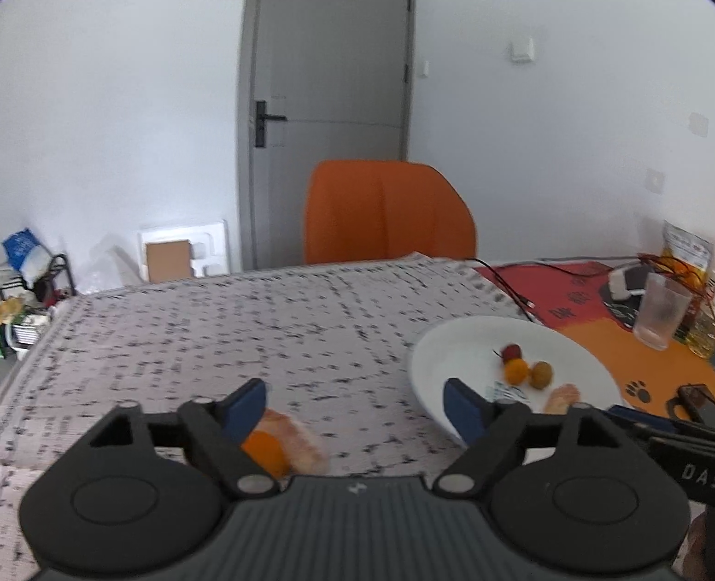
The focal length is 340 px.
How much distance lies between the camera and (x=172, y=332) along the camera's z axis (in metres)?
0.358

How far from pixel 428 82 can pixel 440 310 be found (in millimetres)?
1455

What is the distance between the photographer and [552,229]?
0.926 m

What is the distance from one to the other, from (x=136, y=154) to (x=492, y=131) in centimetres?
156.7

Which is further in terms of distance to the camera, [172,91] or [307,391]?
[172,91]

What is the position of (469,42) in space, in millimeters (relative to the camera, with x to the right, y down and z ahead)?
(456, -1025, 1086)

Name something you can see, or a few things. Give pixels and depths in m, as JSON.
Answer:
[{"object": "orange chair", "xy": [387, 210], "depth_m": 0.860}, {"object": "peeled citrus segment", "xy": [300, 439], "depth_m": 0.227}, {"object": "small orange fruit", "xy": [263, 450], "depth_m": 0.197}, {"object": "yellow-brown fruit", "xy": [540, 372], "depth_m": 0.289}, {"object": "red fruit", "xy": [512, 350], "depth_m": 0.313}, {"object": "white plate", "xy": [452, 344], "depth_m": 0.327}]

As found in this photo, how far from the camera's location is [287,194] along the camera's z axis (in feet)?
5.372

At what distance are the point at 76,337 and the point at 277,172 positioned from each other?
1400 mm

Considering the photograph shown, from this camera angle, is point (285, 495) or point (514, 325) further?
point (514, 325)

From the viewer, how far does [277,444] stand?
20.5 centimetres

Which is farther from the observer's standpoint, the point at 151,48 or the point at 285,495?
the point at 151,48

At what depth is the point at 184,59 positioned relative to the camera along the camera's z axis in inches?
46.59

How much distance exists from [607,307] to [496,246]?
0.727 meters

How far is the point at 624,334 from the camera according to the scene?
0.414m

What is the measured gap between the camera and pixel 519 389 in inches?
11.66

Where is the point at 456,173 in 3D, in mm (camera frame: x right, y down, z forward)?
(422, -502, 1366)

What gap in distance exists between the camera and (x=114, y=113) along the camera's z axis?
1.170 m
